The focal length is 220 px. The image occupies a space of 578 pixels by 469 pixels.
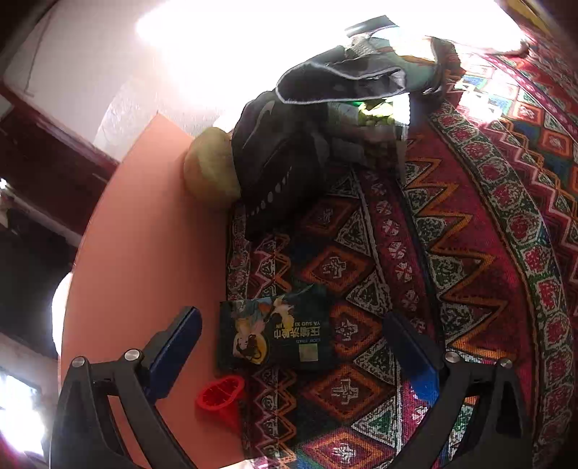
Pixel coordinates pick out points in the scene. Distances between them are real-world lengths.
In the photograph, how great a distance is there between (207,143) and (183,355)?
0.180 metres

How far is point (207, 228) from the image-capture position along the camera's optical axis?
0.208 meters

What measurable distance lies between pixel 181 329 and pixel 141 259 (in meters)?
0.088

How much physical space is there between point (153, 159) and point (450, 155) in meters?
0.250

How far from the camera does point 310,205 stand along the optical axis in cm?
16.2

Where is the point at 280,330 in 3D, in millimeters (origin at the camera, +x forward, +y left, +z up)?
(126, 5, -52)

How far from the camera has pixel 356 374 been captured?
0.095 meters

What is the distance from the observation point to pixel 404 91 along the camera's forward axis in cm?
10.7

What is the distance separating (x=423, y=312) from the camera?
0.088 m

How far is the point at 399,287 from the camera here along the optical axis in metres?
0.101

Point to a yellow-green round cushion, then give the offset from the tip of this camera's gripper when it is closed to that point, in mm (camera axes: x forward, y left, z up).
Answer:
[209,166], offset (52, 71, 103)

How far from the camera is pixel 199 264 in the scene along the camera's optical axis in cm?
18.5

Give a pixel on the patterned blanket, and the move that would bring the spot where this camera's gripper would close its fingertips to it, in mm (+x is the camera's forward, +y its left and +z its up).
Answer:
(469, 216), offset (-43, -95, 49)

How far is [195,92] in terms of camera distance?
49.0cm

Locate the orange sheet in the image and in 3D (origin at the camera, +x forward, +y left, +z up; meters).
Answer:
(144,235), at (0.151, 0.116, 0.007)

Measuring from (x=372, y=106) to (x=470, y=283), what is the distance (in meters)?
0.118

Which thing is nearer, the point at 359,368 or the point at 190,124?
the point at 359,368

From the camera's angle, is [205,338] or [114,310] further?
[205,338]

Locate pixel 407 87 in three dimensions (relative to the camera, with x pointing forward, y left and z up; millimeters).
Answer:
(108, -81, 107)

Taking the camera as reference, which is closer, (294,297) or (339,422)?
(339,422)

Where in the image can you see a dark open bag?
(289, 144)
